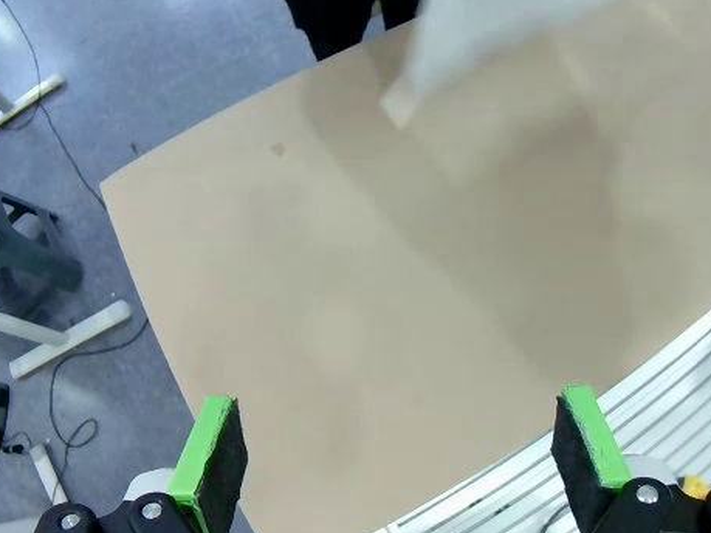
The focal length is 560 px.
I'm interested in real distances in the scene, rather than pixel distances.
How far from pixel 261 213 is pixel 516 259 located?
0.34 meters

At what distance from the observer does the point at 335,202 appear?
73.5 cm

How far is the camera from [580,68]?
0.77 metres

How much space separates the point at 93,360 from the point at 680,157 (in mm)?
1632

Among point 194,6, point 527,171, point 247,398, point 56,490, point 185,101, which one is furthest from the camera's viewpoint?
point 194,6

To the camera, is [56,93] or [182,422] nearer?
[182,422]

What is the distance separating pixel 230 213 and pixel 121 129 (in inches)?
52.12

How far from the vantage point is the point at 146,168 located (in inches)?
30.48

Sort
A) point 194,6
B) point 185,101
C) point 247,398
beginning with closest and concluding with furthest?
point 247,398 < point 185,101 < point 194,6

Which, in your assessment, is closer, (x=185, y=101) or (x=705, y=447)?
(x=705, y=447)

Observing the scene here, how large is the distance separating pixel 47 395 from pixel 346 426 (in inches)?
53.77

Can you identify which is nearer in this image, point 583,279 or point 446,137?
point 583,279

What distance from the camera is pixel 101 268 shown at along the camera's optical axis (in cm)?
168.6

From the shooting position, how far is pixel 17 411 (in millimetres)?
1576

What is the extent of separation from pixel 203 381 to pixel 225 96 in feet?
4.46

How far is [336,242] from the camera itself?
0.72m

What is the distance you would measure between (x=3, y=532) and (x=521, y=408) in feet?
4.30

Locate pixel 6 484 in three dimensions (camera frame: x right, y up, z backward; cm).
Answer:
(-116.0, -71.6, -151.1)

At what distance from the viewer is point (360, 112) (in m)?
0.77

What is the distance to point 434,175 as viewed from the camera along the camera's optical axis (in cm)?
73.4

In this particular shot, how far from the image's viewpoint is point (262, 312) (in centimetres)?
70.2

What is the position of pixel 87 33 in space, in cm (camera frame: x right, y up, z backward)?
(-110.4, 93.0, -197.3)

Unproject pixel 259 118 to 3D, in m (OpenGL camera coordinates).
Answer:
(-0.139, 0.210, -0.780)
